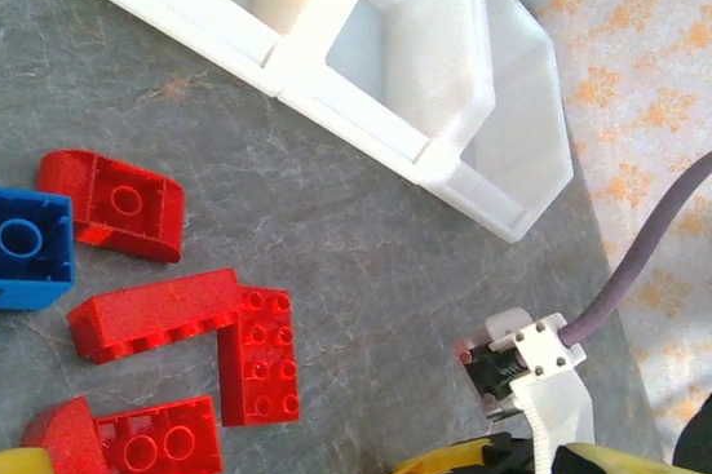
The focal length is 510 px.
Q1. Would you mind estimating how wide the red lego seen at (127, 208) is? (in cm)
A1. 3.7

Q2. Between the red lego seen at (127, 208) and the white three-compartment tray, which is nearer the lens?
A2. red lego

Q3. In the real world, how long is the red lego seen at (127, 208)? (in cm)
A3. 6.0

